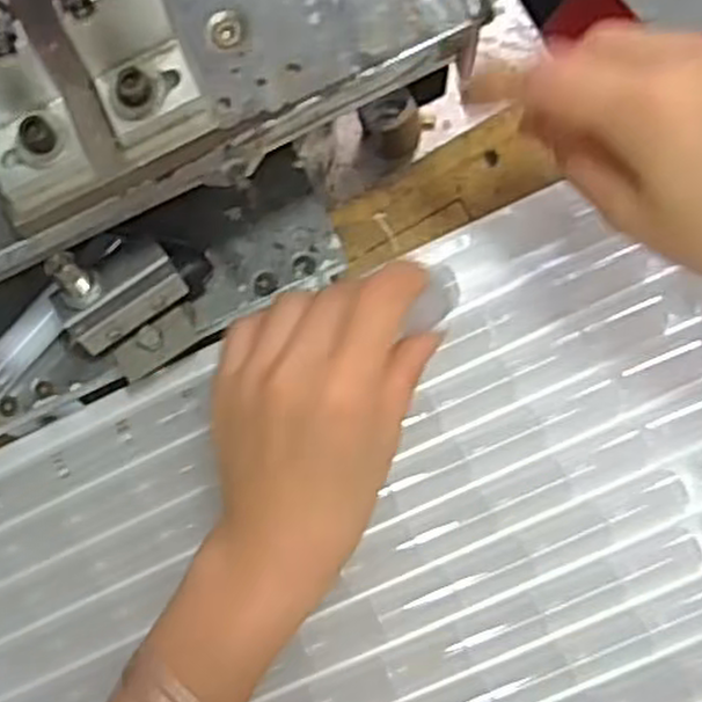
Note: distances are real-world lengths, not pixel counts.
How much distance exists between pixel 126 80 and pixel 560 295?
0.757ft

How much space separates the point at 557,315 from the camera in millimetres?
426

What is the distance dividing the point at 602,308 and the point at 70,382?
258 mm

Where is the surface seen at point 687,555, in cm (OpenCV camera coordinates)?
(15.2, 9.7, 39.4)

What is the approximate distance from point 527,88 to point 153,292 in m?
0.171

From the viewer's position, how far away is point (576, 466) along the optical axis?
404 millimetres

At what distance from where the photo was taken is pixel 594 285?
0.428 meters

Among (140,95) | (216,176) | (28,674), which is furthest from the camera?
(28,674)

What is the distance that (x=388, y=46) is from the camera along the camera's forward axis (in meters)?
0.315

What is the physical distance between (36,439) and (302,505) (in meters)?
0.191

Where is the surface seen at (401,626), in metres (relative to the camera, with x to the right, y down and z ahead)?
(0.024, 0.133, 0.387)

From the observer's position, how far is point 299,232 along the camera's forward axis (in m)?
0.417

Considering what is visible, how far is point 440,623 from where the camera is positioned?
1.272 ft

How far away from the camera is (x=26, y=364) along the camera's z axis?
0.393 meters

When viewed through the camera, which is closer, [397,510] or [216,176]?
[216,176]

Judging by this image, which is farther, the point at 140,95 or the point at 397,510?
the point at 397,510

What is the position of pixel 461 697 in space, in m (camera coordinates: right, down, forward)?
(0.052, 0.165, 0.380)

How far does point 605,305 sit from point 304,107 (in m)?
0.189

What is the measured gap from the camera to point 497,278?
44.2 centimetres

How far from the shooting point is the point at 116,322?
14.91 inches

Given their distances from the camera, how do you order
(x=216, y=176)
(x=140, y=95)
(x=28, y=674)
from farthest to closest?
1. (x=28, y=674)
2. (x=216, y=176)
3. (x=140, y=95)

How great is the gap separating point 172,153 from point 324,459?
0.119 metres
